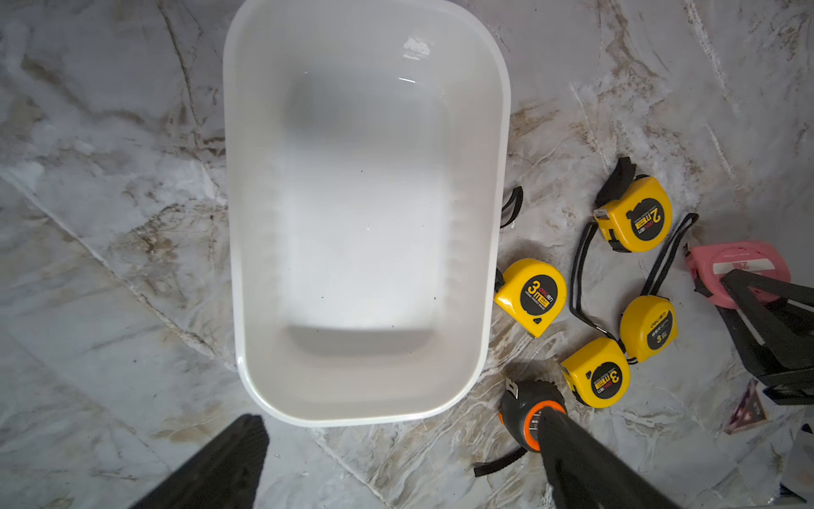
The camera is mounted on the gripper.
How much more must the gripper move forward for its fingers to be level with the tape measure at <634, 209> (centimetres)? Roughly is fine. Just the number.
18
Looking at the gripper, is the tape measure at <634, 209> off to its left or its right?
right
